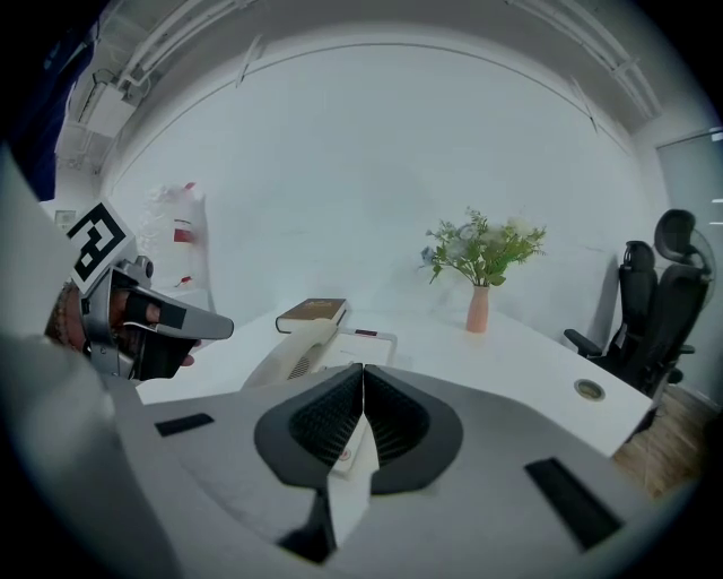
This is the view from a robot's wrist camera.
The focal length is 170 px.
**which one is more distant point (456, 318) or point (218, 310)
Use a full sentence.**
Comparing how far point (456, 318) and point (218, 310) are from the camera, the farther is point (218, 310).

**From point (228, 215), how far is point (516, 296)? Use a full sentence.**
The Euclidean distance from point (228, 215) to point (516, 296) measures 51.5 inches.

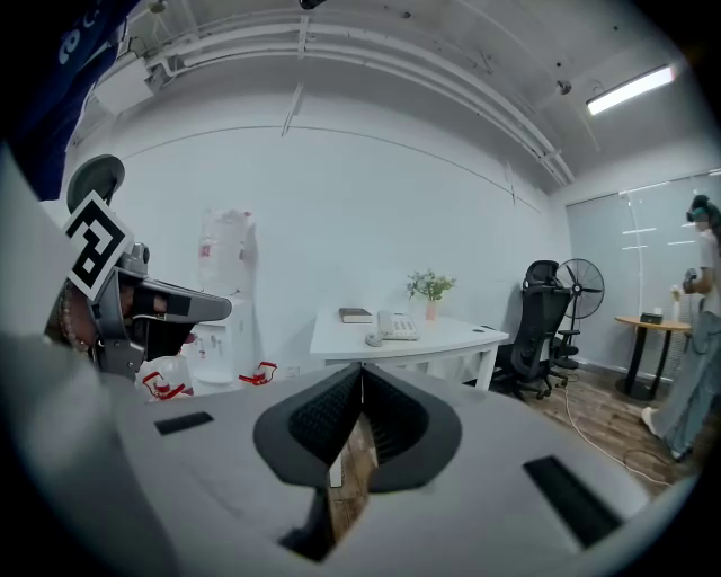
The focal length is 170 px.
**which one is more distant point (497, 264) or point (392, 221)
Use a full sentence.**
Comparing how far point (497, 264) and point (392, 221) are from the camera, the farther is point (497, 264).

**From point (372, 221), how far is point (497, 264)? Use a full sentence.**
The Euclidean distance from point (372, 221) to point (497, 264) measures 52.4 inches.

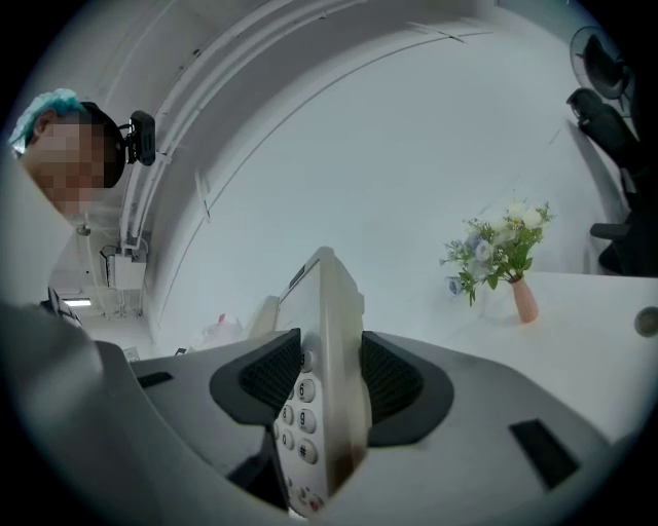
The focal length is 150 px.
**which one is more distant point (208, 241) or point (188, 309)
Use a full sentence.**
Comparing how far point (208, 241) and point (188, 309) are from the camera, the farther is point (188, 309).

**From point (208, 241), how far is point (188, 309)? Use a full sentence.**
The Euclidean distance from point (208, 241) to point (188, 309) measures 30.7 inches.

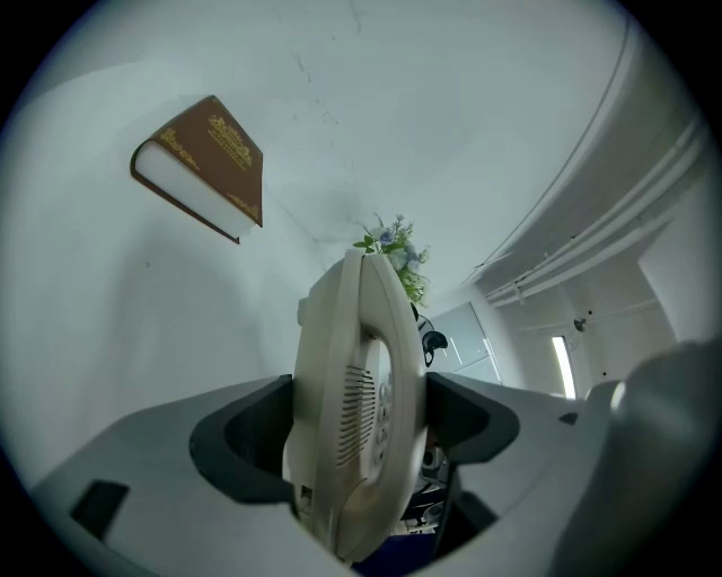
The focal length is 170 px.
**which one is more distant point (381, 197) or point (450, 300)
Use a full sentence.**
Comparing how far point (381, 197) and point (450, 300) are from the camera, the farther is point (450, 300).

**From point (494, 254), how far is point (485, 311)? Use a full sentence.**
The Euclidean distance from point (494, 254) to point (485, 311) measures 65.6 inches.

